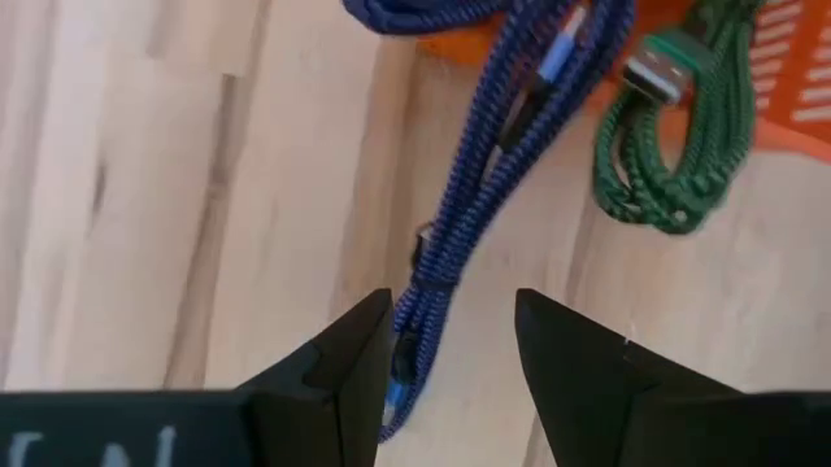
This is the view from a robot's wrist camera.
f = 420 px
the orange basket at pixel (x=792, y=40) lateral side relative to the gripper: Right
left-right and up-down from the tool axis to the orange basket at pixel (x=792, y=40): Right 12.3 cm / up 7.1 cm
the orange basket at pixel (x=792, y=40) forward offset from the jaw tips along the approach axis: 6.7 cm
